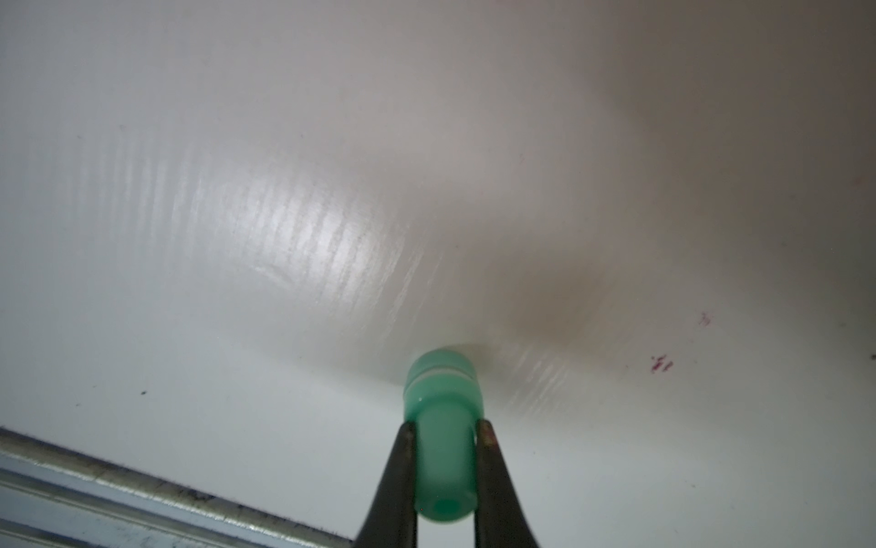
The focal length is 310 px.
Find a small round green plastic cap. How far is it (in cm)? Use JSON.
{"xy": [442, 391], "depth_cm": 9.2}
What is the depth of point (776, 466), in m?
0.14
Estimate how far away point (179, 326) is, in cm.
10.1
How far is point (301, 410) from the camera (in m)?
0.12
